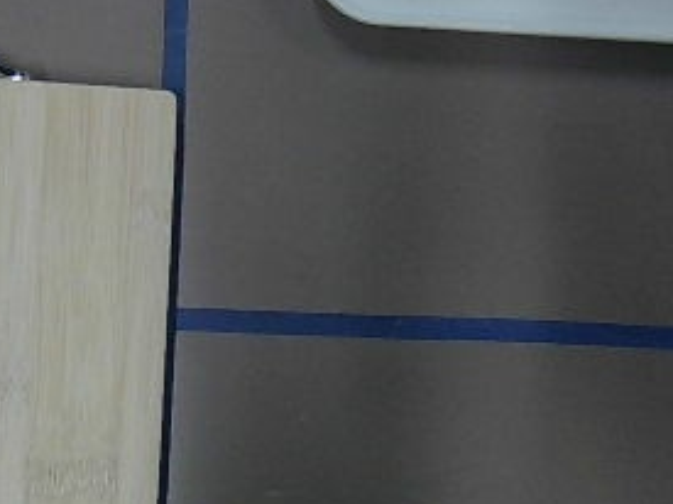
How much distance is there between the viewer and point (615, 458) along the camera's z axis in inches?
19.79

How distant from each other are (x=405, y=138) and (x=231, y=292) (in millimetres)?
100

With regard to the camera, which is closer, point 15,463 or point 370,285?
point 15,463

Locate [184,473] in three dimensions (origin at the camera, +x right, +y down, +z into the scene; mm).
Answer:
(-65, 95, 479)

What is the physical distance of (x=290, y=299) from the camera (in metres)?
0.487

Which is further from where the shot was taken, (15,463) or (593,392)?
(593,392)

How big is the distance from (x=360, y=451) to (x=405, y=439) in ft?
0.066

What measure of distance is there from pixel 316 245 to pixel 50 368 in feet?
0.408

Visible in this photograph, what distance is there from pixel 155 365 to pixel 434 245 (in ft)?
0.430

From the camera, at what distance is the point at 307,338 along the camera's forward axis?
48.8 cm

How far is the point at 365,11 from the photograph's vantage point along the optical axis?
485 millimetres

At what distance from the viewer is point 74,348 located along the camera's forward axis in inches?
18.24

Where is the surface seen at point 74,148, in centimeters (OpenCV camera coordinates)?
(-10.8, -4.3, 46.6)

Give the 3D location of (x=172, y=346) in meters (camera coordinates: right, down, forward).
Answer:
(-0.070, 0.040, 0.480)

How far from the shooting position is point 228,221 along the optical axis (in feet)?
1.590

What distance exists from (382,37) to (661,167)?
134 mm

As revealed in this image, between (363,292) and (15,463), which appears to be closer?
(15,463)

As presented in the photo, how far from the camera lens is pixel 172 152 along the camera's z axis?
473mm

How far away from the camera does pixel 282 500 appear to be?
0.484 meters

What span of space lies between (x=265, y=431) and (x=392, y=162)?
12.8 centimetres

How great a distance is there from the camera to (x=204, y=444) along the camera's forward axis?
48.0 cm
